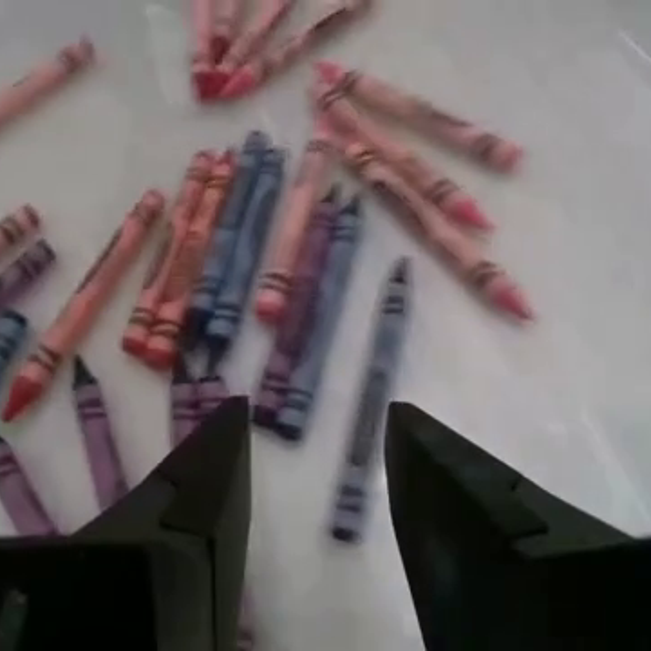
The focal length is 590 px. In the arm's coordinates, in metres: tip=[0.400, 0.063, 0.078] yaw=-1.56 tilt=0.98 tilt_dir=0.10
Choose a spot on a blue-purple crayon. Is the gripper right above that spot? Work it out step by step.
Blue-purple crayon: at (349, 516)
Going straight down, the gripper lands at: (329, 527)
Error right in the picture ≈ 0.006 m
Error up in the picture ≈ 0.003 m
Picture right, in the arm's axes = (cos(yaw), sin(yaw)) = (cos(-1.56), sin(-1.56)) = (0.011, -1.000)
Picture up, in the arm's axes = (-sin(yaw), cos(yaw)) = (1.000, 0.011)
Move = error right × picture right + error up × picture up = 0.006 × (0.011, -1.000) + 0.003 × (1.000, 0.011) = (0.003, -0.006) m
Goal = tip + move = (0.400, 0.063) + (0.003, -0.006) = (0.403, 0.057) m
Distance to move = √(0.003² + (-0.006)²) = 0.007 m
Lined up (within 0.02 m)? 0.007 < 0.02, so yes
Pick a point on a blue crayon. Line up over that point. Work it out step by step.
Blue crayon: at (349, 225)
Going straight down, the gripper lands at: (329, 527)
Error right in the picture ≈ 0.014 m
Error up in the picture ≈ 0.095 m
Picture right, in the arm's axes = (cos(yaw), sin(yaw)) = (cos(-1.56), sin(-1.56)) = (0.011, -1.000)
Picture up, in the arm's axes = (-sin(yaw), cos(yaw)) = (1.000, 0.011)
Move = error right × picture right + error up × picture up = 0.014 × (0.011, -1.000) + 0.095 × (1.000, 0.011) = (0.095, -0.013) m
Goal = tip + move = (0.400, 0.063) + (0.095, -0.013) = (0.495, 0.050) m
Distance to move = √(0.095² + (-0.013)²) = 0.096 m
Already lined up (within 0.02 m)? 0.096 ≥ 0.02, so no
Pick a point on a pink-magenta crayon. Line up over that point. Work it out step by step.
Pink-magenta crayon: at (44, 80)
Going straight down, the gripper lands at: (329, 527)
Error right in the picture ≈ -0.112 m
Error up in the picture ≈ 0.190 m
Picture right, in the arm's axes = (cos(yaw), sin(yaw)) = (cos(-1.56), sin(-1.56)) = (0.011, -1.000)
Picture up, in the arm's axes = (-sin(yaw), cos(yaw)) = (1.000, 0.011)
Move = error right × picture right + error up × picture up = -0.112 × (0.011, -1.000) + 0.190 × (1.000, 0.011) = (0.189, 0.114) m
Goal = tip + move = (0.400, 0.063) + (0.189, 0.114) = (0.589, 0.177) m
Distance to move = √(0.189² + 0.114²) = 0.221 m
Already lined up (within 0.02 m)? 0.221 ≥ 0.02, so no
